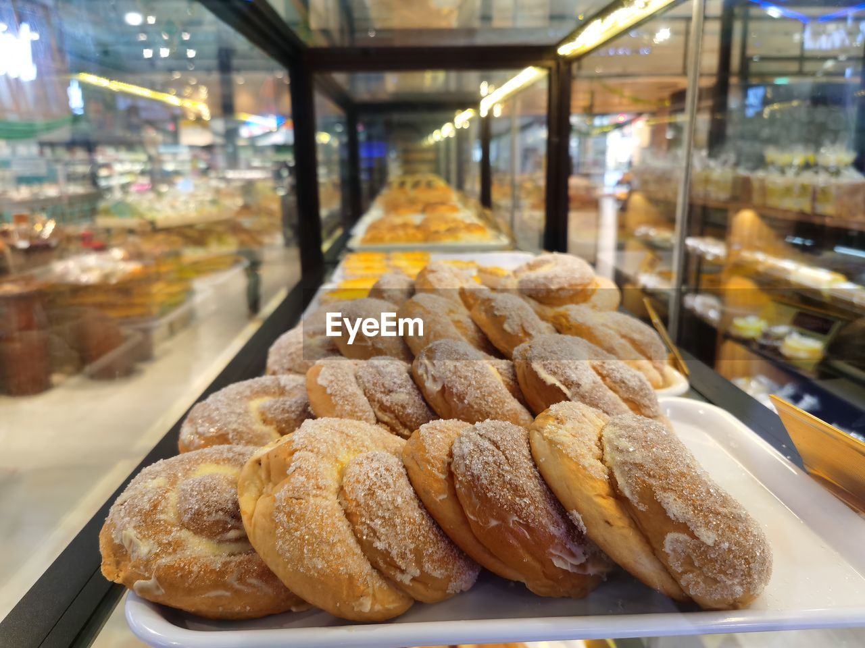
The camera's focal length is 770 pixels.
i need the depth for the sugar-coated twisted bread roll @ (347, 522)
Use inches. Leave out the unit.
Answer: 14.1
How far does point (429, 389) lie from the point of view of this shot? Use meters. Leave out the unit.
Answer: 0.430
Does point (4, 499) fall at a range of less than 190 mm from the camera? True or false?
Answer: False
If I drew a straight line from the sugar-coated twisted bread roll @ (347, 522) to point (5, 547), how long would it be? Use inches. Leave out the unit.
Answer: 8.2
